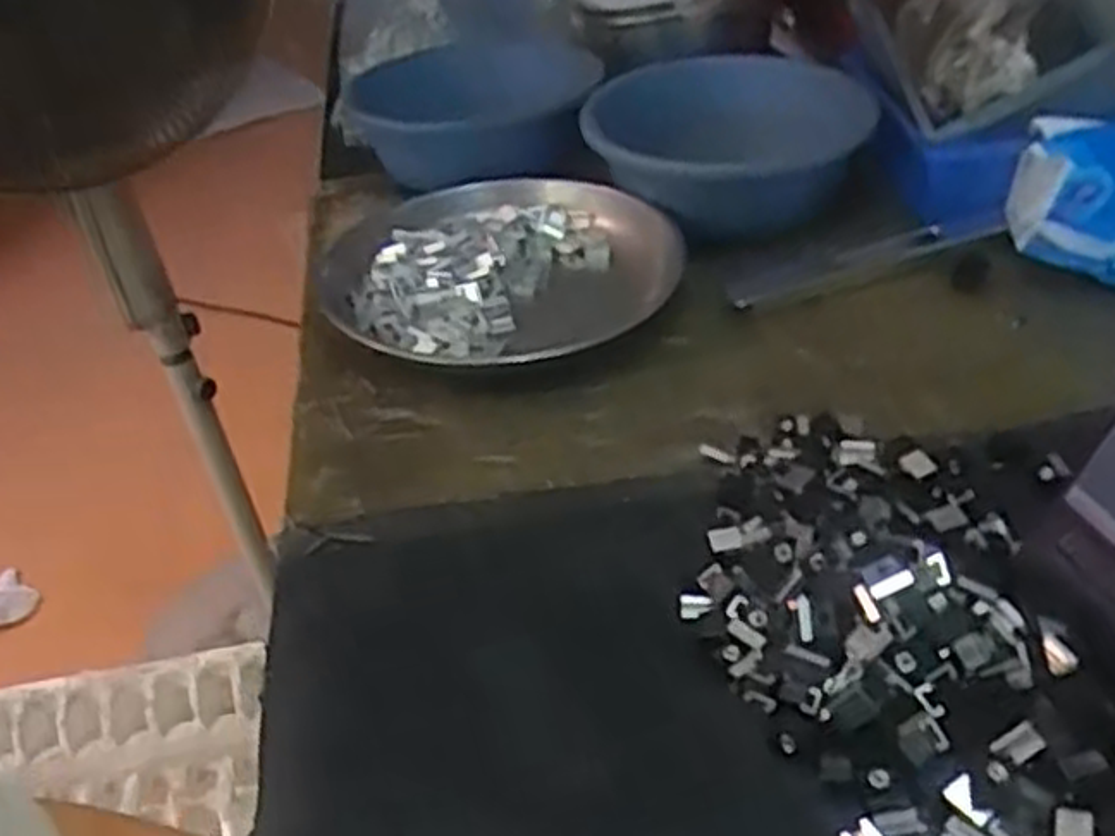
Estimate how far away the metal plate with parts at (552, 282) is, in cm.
72.0
